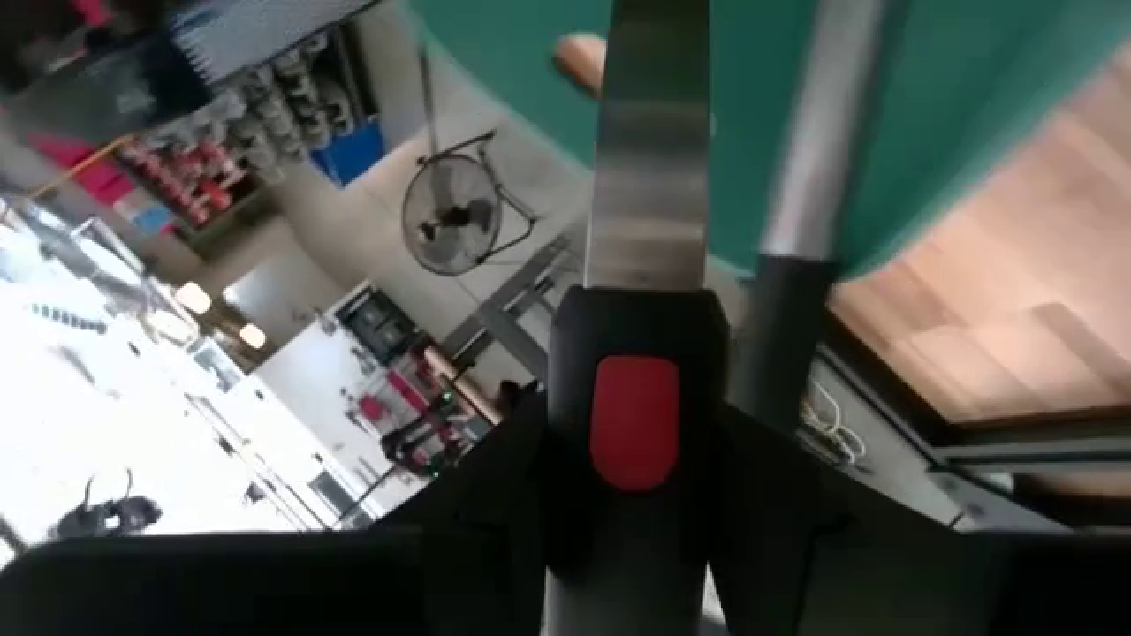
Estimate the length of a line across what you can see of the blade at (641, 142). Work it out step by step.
Actual span ≈ 1.6 cm
Edge pixels: (597, 139), (708, 147)
Span in the image = √((708 - 597)² + (147 - 139)²) = 111 px
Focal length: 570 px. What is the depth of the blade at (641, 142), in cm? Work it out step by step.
Depth = focal length · actual span / span in the image = 570 · 1.6 / 111 = 8.2 cm
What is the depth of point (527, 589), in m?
0.076
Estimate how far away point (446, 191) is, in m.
2.571
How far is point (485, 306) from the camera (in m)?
2.527
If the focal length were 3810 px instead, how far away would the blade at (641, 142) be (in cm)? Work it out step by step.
Depth = focal length · actual span / span in the image = 3810 · 1.6 / 111 = 54.9 cm
